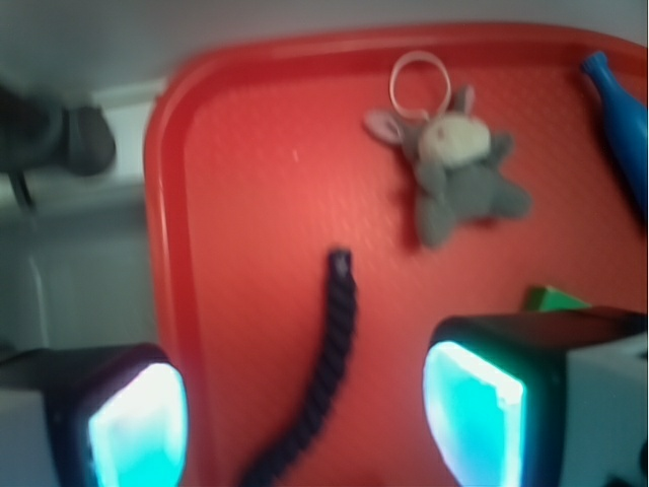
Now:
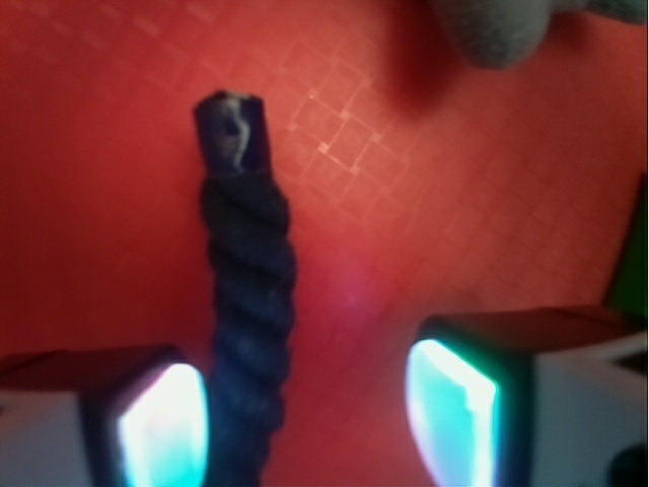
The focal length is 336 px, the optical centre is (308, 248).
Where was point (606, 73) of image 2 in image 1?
[504, 238]
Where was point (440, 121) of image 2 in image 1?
[420, 259]
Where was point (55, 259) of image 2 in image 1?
[258, 298]
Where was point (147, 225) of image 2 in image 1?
[298, 289]
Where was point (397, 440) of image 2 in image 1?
[395, 406]
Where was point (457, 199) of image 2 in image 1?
[426, 291]
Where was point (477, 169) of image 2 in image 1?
[435, 280]
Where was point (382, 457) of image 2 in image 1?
[388, 414]
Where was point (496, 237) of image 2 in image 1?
[445, 310]
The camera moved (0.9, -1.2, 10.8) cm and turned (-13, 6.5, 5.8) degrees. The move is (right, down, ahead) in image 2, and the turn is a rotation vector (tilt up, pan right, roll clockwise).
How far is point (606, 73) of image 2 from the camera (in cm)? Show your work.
In image 1: (504, 238)
Lens distortion: too large to triangulate
Estimated depth ≈ 7.4 cm
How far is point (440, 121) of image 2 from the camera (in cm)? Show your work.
In image 1: (420, 259)
Lens distortion: small
With the camera's turn undone = (420, 259) rotated by (13, -6.5, -5.8) degrees = (378, 173)
Parallax in x = 378 - 440 = -62 px
Pixels from centre = 378 - 308 = 70 px
Depth = (focal length × move right - pixels from centre × move ahead) / parallax = (336 × 0.9 - 70 × 10.8) / (-62) = (302.4 - 756) / (-62) = -453.6 / (-62) = 7.3 cm
